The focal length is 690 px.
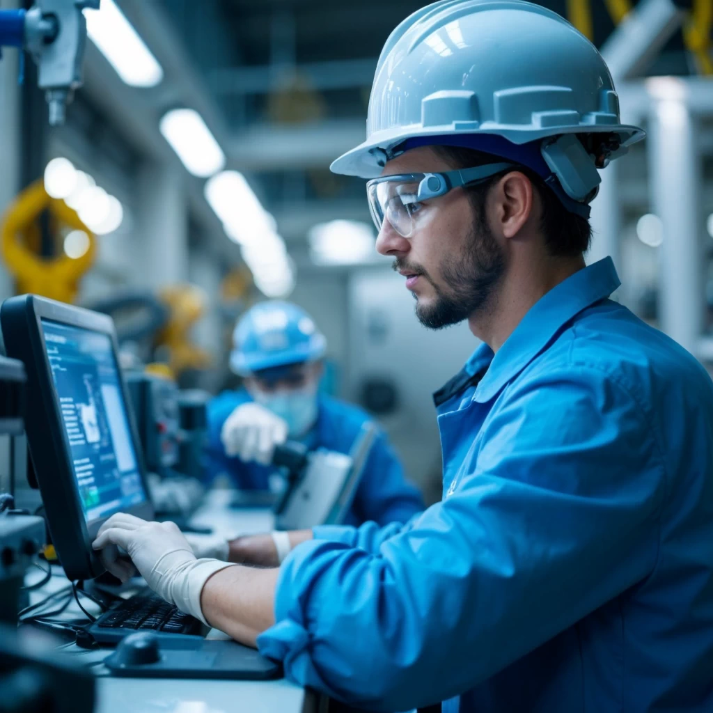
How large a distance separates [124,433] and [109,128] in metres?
4.64

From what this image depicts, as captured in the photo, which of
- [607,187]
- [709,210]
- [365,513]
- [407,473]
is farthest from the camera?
[709,210]

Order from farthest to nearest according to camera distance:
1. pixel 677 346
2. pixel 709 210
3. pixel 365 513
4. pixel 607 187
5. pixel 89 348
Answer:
pixel 709 210
pixel 607 187
pixel 365 513
pixel 89 348
pixel 677 346

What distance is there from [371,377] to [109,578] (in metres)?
3.43

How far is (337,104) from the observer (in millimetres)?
8430

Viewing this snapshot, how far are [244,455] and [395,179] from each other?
3.93 feet

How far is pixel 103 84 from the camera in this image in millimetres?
4441

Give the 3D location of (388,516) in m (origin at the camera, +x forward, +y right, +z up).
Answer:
(2.04, 0.10, -0.48)

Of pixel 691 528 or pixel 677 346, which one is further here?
pixel 677 346

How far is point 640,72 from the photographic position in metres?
2.65

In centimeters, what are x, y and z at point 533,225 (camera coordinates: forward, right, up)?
(104, 27, 20)

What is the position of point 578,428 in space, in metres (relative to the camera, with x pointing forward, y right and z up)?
(0.74, 0.24, -0.08)

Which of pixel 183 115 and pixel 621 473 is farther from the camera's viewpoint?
pixel 183 115

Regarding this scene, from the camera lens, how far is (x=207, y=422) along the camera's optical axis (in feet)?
8.00

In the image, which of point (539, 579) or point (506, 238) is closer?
point (539, 579)

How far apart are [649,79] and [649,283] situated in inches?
258

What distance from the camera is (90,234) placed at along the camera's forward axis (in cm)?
265

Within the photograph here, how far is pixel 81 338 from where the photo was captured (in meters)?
1.15

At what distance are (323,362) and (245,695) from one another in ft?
6.99

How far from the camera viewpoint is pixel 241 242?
7.80 metres

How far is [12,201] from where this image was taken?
278cm

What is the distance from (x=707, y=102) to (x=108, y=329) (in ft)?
7.54

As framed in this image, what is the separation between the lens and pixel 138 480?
1317 mm
